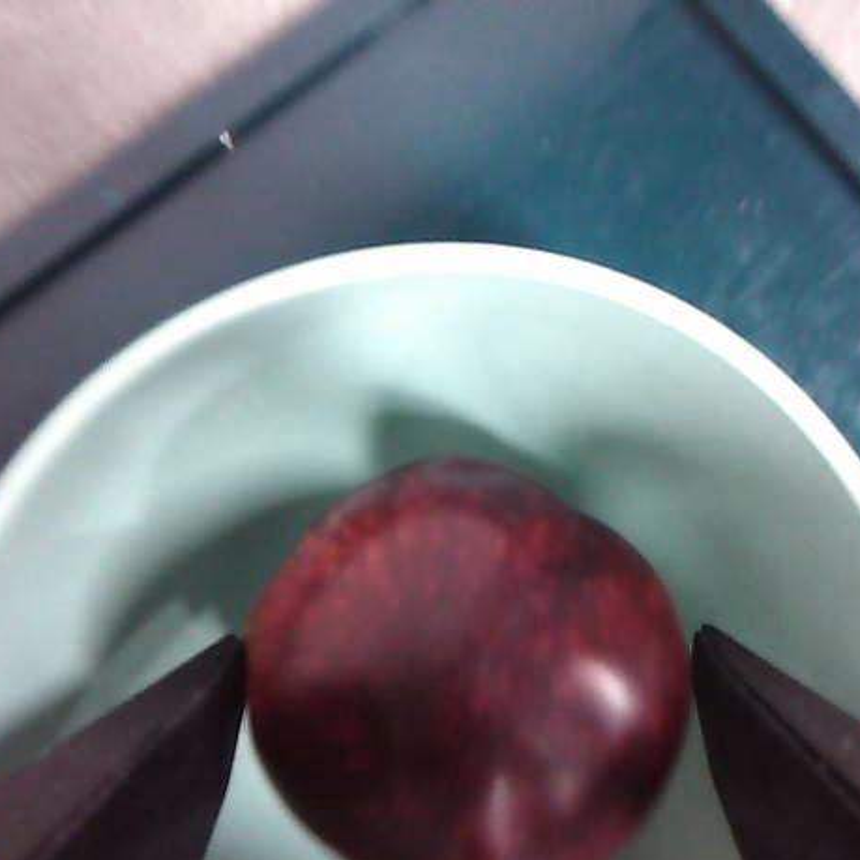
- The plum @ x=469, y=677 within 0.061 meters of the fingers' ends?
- Yes
